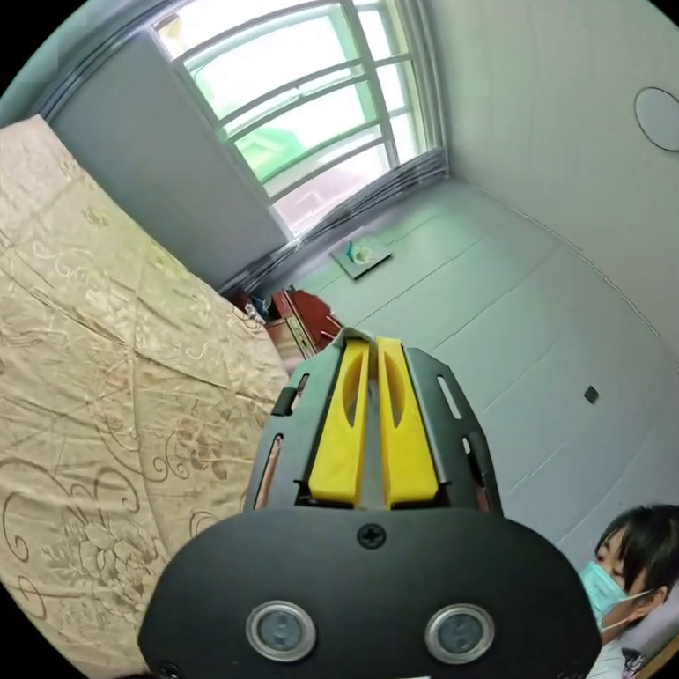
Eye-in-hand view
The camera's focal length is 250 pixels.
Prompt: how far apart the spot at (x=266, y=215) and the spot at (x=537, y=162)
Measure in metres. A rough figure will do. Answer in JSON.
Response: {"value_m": 2.54}

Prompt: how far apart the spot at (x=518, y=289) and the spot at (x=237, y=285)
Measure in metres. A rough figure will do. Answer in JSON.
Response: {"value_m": 2.69}

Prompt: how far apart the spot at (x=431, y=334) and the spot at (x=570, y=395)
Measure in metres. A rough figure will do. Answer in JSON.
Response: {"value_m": 1.19}

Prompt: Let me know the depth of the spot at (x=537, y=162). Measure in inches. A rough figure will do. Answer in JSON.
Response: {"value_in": 53}

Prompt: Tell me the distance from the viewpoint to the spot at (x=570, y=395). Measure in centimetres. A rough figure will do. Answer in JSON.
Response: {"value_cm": 125}

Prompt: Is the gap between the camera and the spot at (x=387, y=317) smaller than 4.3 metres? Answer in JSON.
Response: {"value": true}

